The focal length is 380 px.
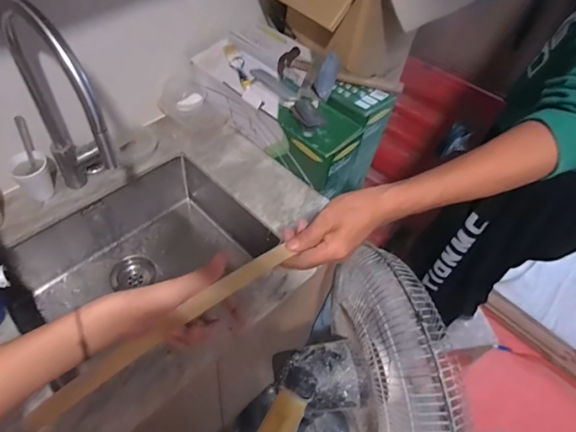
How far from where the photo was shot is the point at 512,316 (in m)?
1.636

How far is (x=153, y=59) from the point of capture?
0.886 m

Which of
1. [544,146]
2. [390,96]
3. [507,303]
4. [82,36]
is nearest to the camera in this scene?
[544,146]

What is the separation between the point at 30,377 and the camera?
0.334 m

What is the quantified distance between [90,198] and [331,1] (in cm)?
73.0

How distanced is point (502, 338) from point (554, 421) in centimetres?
31.0

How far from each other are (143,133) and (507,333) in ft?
5.178

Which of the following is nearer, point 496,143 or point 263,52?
point 496,143

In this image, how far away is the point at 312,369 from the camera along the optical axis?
612mm

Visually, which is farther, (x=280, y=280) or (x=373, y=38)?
(x=373, y=38)

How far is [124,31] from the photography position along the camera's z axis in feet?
2.610

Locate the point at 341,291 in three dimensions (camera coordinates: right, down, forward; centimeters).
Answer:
(8.7, 12.9, 66.5)

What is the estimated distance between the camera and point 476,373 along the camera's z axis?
165.6 cm

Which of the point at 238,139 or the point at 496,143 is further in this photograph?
the point at 238,139

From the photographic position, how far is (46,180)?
78.6 cm

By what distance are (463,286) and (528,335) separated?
0.826m

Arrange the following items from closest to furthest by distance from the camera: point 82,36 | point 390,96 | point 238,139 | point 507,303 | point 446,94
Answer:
1. point 82,36
2. point 390,96
3. point 238,139
4. point 446,94
5. point 507,303

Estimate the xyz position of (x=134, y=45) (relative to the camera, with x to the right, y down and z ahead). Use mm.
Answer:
(-348, -384, 832)

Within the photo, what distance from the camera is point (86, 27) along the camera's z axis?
0.728 m

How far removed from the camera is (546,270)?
1708 mm

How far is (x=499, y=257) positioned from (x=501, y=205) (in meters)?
0.168

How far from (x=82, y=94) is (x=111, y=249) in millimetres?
569

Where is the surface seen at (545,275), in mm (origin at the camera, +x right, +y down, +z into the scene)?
(1031, 246, 1697)
